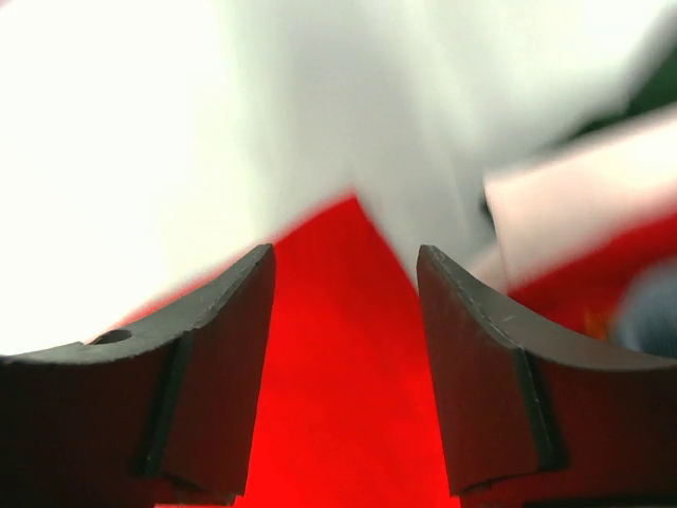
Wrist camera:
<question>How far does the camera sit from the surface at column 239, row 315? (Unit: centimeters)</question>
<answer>around 9.9 centimeters</answer>
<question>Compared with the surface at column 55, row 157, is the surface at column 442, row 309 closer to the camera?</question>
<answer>yes</answer>
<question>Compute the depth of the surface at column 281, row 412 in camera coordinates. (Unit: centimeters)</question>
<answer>around 17.6 centimeters</answer>
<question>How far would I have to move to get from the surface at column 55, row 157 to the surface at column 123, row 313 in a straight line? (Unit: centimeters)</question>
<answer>around 7.7 centimeters</answer>
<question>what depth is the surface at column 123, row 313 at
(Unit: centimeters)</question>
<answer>around 18.7 centimeters</answer>
